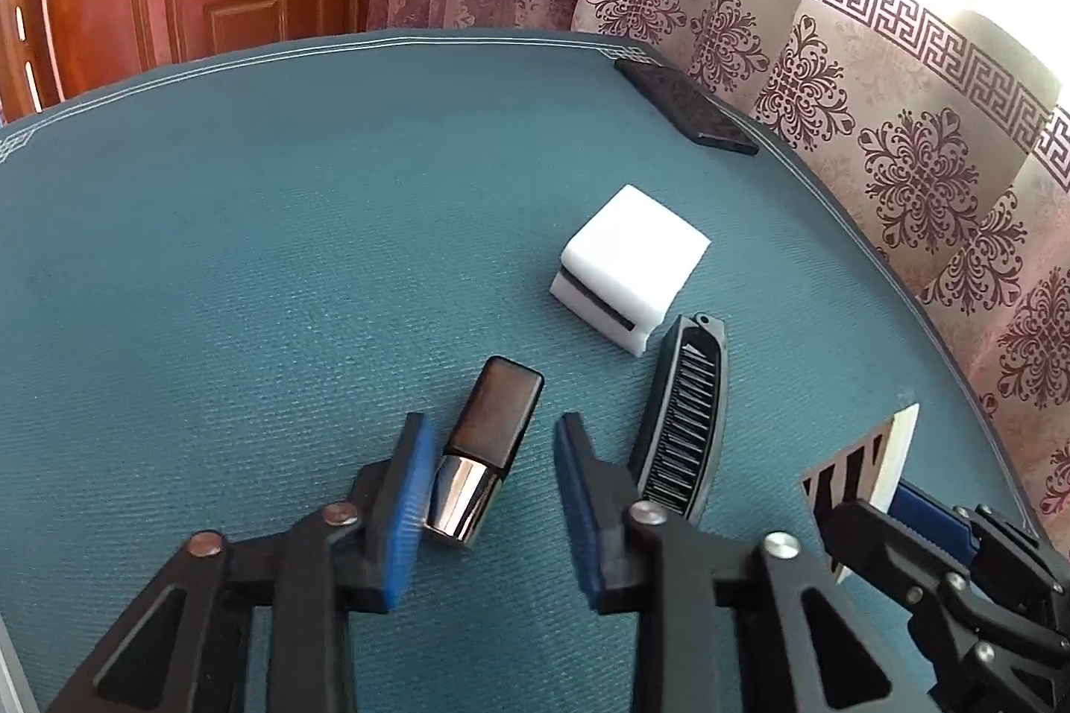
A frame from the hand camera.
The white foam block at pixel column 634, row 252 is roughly 4 centimetres across.
